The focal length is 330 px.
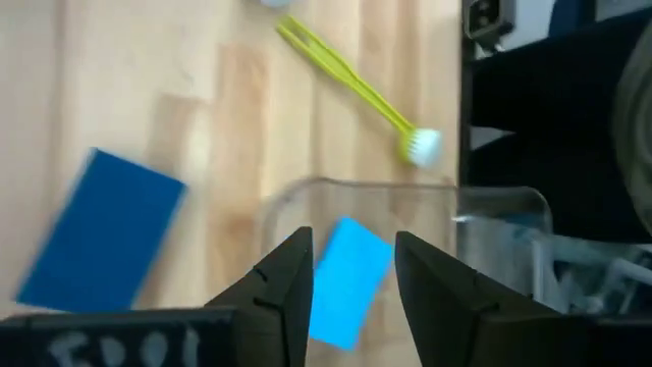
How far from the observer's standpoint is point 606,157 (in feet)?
1.609

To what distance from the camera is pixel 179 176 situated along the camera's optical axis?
0.257 meters

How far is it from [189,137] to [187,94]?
0.034 metres

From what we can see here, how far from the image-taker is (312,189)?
0.308 metres

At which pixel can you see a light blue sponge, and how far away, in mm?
[347, 283], 297 mm

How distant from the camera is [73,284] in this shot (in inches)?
8.46

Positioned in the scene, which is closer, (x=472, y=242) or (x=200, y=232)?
(x=200, y=232)

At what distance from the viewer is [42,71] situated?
21.9 cm

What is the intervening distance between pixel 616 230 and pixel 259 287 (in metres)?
0.613

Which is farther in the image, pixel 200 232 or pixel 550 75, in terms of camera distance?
pixel 550 75

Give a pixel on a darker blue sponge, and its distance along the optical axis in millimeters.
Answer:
(102, 237), 223 millimeters

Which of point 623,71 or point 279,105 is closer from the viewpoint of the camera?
point 279,105

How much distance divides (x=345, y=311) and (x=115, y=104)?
0.815 ft

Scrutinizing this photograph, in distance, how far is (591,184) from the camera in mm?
503

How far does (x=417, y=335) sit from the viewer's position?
8.8 cm

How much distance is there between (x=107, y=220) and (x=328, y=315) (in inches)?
7.35

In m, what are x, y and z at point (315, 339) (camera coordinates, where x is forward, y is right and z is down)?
(0.304, -0.013, 0.142)

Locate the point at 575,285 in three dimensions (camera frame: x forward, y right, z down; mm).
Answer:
(1419, 1071, 432)

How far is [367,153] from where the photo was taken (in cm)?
33.7
